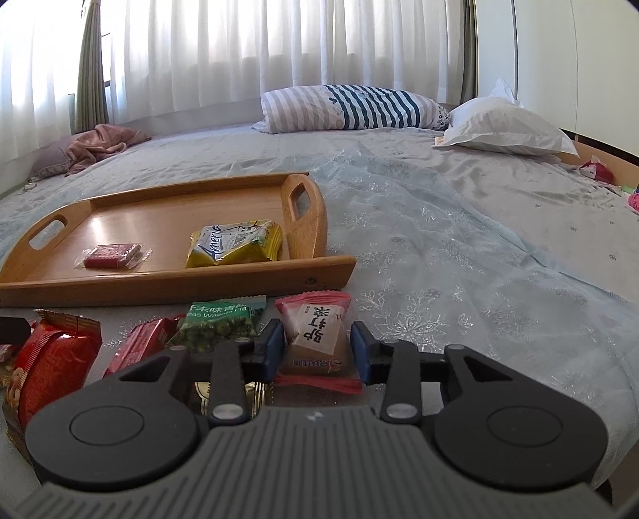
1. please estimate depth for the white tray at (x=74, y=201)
I don't see any white tray in this image.
2. Which is closer: point (x=303, y=74), the pink-wrapped pastry at (x=315, y=335)?
The pink-wrapped pastry at (x=315, y=335), I think.
